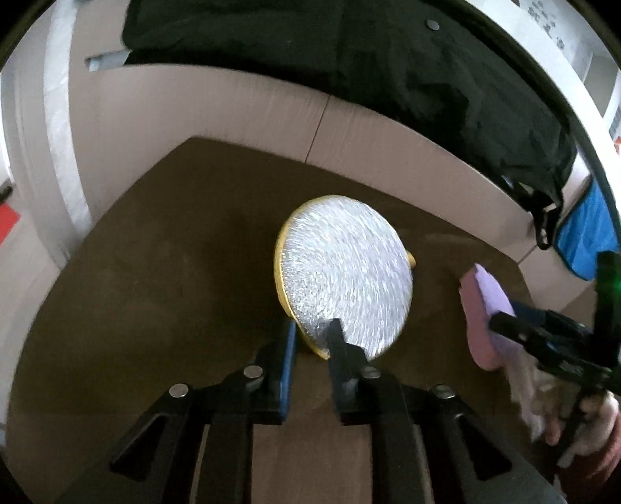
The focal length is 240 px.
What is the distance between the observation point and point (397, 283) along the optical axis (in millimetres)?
152

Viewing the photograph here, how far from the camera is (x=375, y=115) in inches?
10.20

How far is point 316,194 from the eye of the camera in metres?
0.22

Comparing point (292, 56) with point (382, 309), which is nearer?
point (382, 309)

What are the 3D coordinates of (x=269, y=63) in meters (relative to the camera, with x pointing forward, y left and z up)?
(0.223, 0.048, 0.227)

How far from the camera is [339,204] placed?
0.488 ft

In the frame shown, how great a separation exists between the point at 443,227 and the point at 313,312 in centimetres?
23.5

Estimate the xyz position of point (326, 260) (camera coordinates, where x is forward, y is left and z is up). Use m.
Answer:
(0.136, -0.009, -0.005)

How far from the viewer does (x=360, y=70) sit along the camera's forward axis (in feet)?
0.69

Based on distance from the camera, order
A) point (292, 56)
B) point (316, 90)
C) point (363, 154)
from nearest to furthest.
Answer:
1. point (292, 56)
2. point (316, 90)
3. point (363, 154)

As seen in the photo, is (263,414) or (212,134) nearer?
(263,414)

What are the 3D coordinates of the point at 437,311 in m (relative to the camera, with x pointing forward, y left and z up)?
(0.170, -0.101, -0.047)

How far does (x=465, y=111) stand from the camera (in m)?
0.21

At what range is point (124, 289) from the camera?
0.10 meters

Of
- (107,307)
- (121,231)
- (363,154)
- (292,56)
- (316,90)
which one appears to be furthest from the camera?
(363,154)

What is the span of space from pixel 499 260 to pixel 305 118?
361 mm

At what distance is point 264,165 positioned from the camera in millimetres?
224

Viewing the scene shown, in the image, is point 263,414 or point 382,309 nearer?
point 263,414

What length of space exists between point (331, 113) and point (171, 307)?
10.79 inches

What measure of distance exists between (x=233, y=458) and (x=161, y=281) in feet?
0.34

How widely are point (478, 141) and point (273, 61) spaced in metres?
0.28

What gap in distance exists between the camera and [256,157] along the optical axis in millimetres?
231

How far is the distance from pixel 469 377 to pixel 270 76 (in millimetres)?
369
